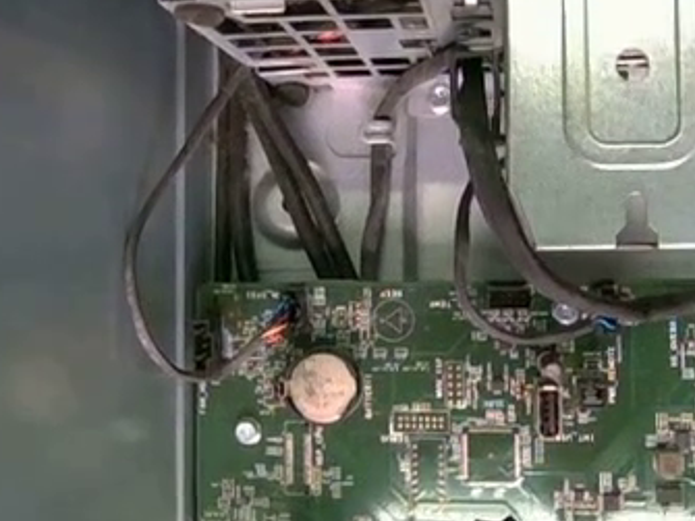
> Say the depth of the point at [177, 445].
Somewhere near 9.8in.
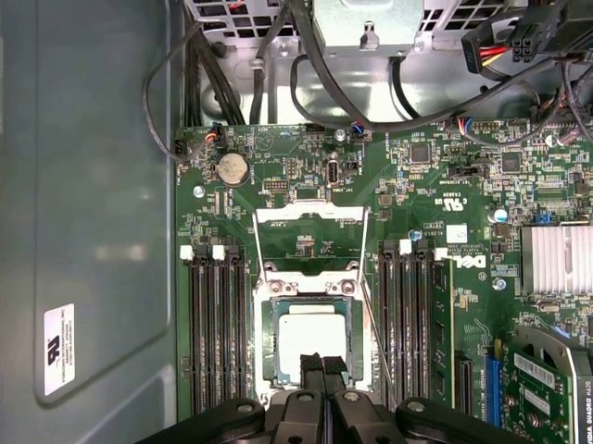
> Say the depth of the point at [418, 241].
Somewhere near 8.7in.
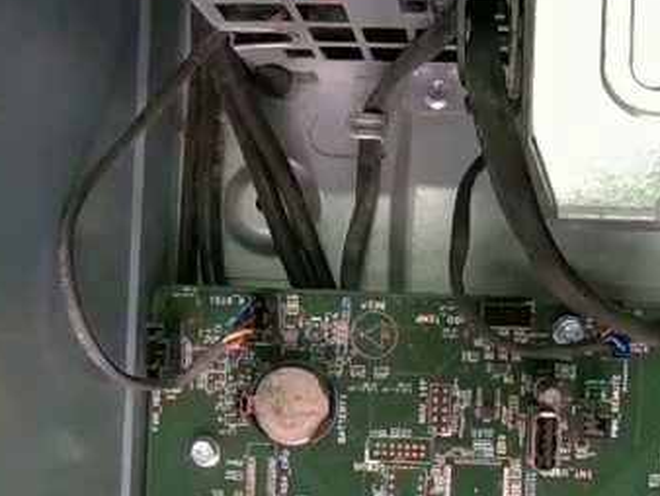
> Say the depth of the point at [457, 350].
Somewhere near 7.8in.
